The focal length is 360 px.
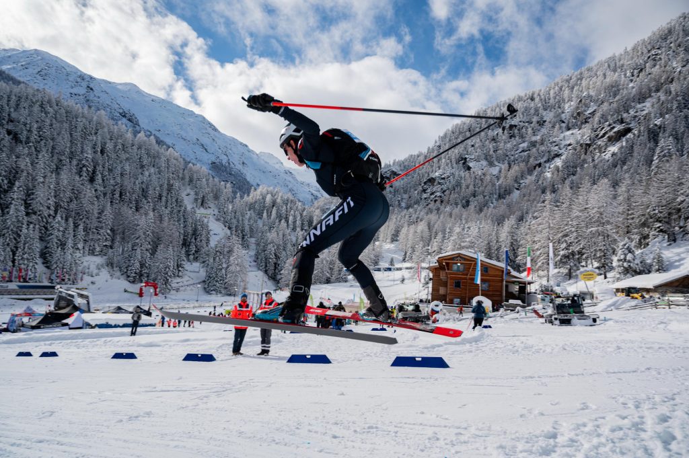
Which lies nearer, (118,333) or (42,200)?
(118,333)

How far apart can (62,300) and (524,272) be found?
245 feet

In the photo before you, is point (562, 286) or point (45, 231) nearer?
point (562, 286)

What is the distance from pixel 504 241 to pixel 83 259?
86115mm

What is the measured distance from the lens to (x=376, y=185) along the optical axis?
416cm

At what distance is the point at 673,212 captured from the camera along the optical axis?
53.8 m

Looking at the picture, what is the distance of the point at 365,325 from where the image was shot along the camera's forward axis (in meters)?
26.2

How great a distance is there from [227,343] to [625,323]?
859 inches

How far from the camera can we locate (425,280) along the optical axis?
71.3m

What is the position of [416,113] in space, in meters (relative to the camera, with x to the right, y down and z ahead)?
(1.02, -1.64, 5.07)

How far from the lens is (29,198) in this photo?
225 ft

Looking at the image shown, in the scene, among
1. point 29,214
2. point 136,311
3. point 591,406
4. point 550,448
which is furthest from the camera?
point 29,214

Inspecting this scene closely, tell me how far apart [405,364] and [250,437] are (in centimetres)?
520

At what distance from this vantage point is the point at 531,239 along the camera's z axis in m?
69.4

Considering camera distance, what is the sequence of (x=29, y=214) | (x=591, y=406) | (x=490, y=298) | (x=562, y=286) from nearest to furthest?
1. (x=591, y=406)
2. (x=490, y=298)
3. (x=562, y=286)
4. (x=29, y=214)

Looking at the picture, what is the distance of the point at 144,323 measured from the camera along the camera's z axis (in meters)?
29.1

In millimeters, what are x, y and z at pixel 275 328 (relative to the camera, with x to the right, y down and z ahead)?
(-780, 1126, 4039)

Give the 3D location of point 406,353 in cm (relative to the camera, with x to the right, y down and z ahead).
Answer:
(191, 383, 1098)

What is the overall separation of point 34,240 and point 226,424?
244ft

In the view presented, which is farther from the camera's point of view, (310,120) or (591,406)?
(591,406)

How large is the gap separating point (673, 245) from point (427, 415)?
68481 mm

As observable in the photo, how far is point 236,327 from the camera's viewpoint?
10938 mm

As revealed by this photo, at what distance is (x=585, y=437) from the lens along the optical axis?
152 inches
